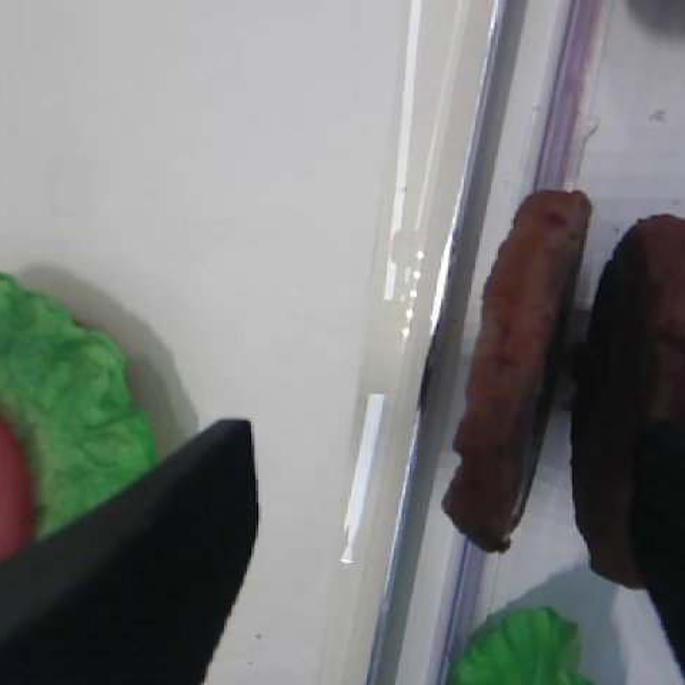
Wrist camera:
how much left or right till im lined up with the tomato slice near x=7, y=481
Left 5.1 inches

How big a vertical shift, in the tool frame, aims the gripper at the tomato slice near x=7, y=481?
Down 2.1 inches

